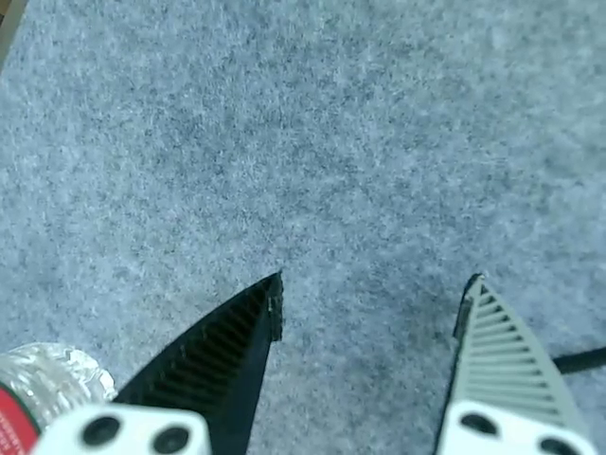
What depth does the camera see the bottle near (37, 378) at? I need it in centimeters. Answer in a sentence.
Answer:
In this image, the depth of the bottle near (37, 378) is roughly 16.6 cm.
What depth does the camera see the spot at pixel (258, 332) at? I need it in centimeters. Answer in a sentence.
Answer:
In this image, the depth of the spot at pixel (258, 332) is roughly 10.9 cm.
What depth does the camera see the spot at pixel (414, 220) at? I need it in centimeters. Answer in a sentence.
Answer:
In this image, the depth of the spot at pixel (414, 220) is roughly 14.2 cm.
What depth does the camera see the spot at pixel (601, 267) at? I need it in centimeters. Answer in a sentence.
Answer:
In this image, the depth of the spot at pixel (601, 267) is roughly 12.4 cm.
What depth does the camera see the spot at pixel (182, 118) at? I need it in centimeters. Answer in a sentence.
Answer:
In this image, the depth of the spot at pixel (182, 118) is roughly 17.3 cm.
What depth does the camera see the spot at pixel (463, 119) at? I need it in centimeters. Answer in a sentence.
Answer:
In this image, the depth of the spot at pixel (463, 119) is roughly 13.6 cm.
